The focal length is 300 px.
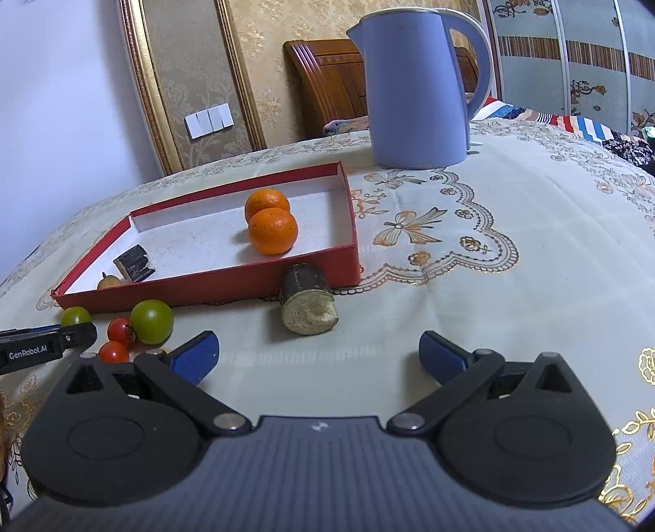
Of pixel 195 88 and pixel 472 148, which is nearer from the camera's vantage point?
pixel 472 148

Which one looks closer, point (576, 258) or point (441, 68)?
point (576, 258)

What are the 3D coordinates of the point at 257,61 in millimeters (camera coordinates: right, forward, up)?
(-255, 1056, 815)

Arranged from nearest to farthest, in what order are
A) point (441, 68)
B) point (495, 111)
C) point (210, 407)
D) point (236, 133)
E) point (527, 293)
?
point (210, 407), point (527, 293), point (441, 68), point (236, 133), point (495, 111)

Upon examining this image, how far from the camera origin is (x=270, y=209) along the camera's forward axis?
0.871ft

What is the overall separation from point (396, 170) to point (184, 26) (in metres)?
1.014

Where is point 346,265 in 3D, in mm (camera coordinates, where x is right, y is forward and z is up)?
(19, 208, -5)

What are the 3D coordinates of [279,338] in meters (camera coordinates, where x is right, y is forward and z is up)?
(-0.025, 0.191, -0.051)

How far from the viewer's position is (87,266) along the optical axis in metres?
0.303

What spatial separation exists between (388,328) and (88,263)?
0.359 metres

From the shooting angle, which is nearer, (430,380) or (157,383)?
(157,383)

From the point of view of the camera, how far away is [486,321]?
0.524 feet

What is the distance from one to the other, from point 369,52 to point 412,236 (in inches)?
11.34

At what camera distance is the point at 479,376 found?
71 millimetres

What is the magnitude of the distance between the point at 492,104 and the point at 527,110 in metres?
0.640

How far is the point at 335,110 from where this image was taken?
1.207 metres

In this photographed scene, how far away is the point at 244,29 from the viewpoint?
0.963 meters

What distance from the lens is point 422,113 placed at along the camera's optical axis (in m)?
0.358

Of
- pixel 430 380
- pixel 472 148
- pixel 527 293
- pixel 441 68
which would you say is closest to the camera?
pixel 430 380

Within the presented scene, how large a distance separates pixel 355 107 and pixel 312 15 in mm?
531

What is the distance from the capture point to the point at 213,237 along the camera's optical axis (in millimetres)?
331

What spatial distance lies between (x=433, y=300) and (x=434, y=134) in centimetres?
28.1

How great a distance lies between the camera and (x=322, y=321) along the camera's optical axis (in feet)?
0.602
